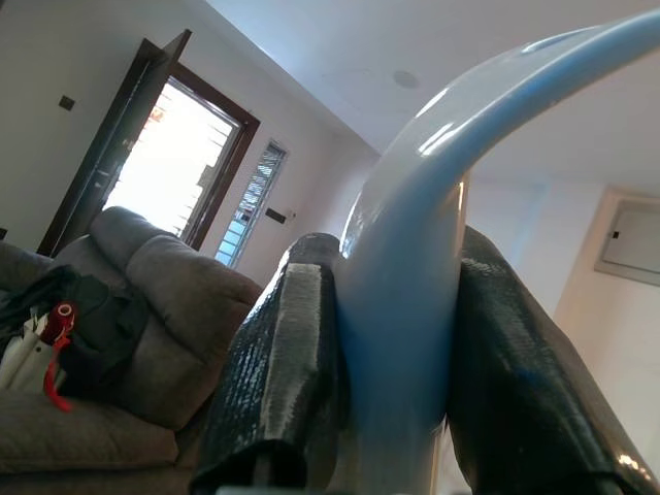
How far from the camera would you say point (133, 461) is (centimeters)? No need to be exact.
89
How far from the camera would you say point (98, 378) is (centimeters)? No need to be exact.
94
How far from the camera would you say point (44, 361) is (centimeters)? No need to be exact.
97
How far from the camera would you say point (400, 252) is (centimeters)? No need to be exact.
6
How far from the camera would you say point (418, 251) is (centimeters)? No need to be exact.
6
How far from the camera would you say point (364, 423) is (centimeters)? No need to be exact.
7
